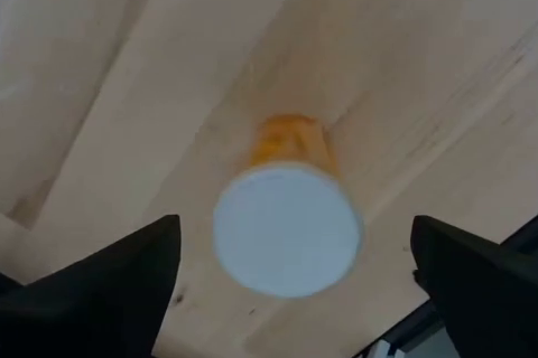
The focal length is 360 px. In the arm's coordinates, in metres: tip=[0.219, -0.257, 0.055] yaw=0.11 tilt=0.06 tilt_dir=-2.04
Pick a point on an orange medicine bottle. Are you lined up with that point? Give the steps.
Orange medicine bottle: at (288, 228)
Where the gripper would land: (302, 233)
Offset right in the image ≈ -0.005 m
Offset up in the image ≈ 0.004 m
Image right, in the arm's axes = (cos(yaw), sin(yaw)) = (cos(0.11), sin(0.11)) = (0.994, 0.110)
Image up, in the arm's axes = (-sin(yaw), cos(yaw)) = (-0.110, 0.994)
Move = offset right × image right + offset up × image up = -0.005 × (0.994, 0.110) + 0.004 × (-0.110, 0.994) = (-0.005, 0.003) m
Target = tip + move = (0.219, -0.257) + (-0.005, 0.003) = (0.214, -0.254) m
Length of the move = √((-0.005)² + 0.003²) = 0.006 m
Lined up (within 0.02 m)? 0.006 < 0.02, so yes
